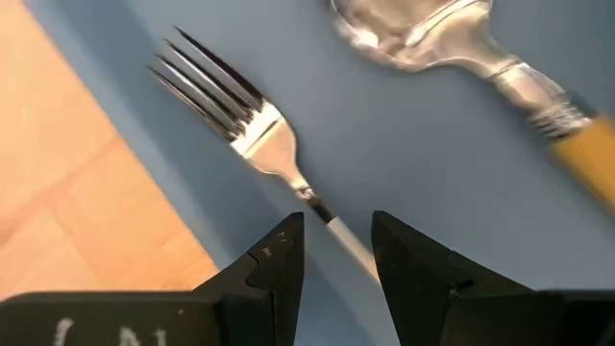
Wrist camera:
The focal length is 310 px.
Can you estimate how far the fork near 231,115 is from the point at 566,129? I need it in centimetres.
11.5 cm
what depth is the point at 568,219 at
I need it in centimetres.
Its depth is about 10.9 cm.
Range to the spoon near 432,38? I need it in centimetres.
I'd estimate 10.4 cm.
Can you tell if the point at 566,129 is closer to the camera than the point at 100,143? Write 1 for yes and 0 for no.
1
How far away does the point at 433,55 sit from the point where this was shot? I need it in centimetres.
Estimated at 10.5 cm.
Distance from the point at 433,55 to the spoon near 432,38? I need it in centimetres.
I get 0.5 cm.
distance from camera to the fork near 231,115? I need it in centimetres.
It's about 11.7 cm away.
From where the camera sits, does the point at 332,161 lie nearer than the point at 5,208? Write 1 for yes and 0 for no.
1
